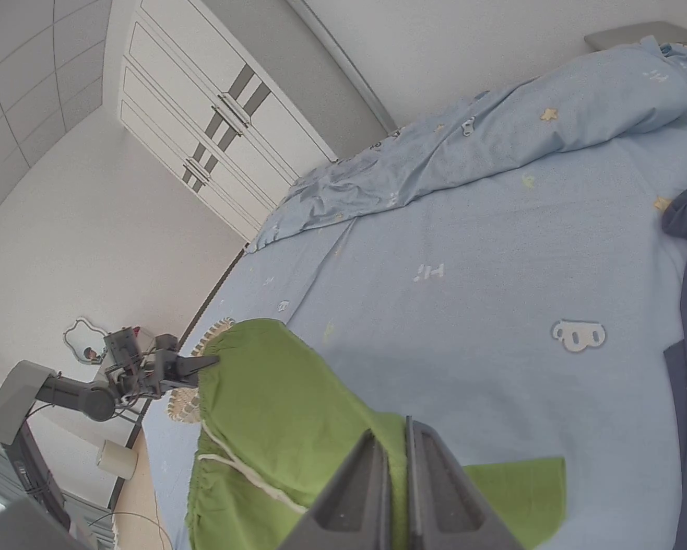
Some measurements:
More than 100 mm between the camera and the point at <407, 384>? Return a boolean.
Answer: True
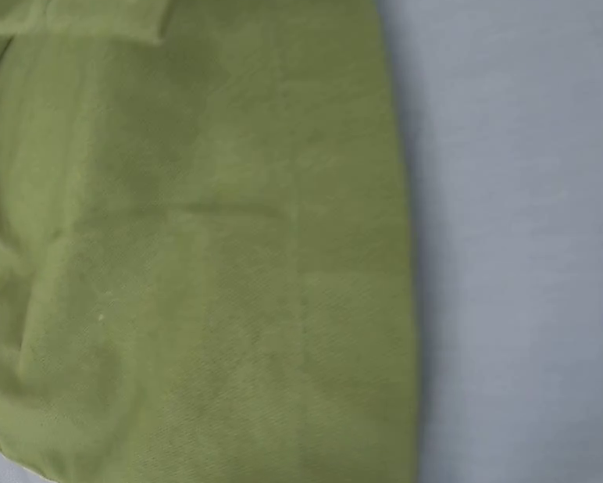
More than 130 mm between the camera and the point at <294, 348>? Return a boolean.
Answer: False
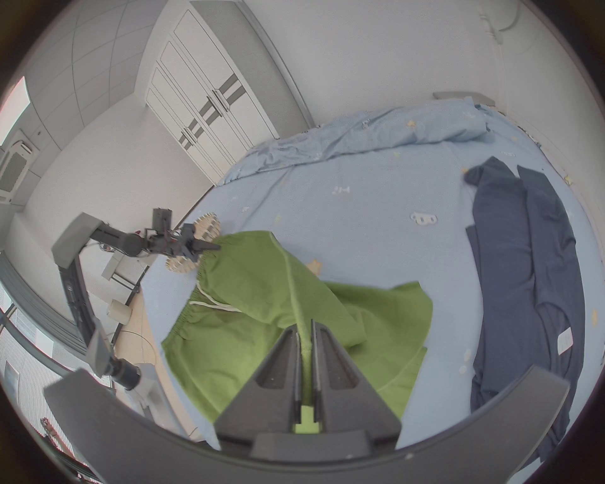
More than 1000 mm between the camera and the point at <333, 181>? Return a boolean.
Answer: False
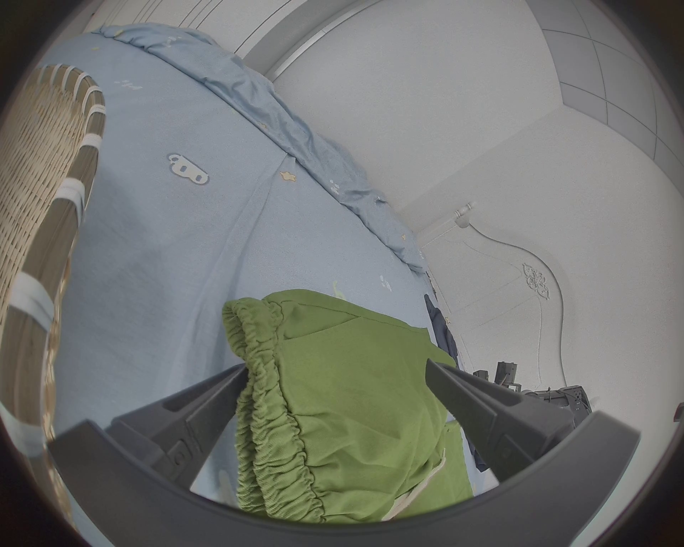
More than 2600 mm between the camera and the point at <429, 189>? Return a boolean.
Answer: False
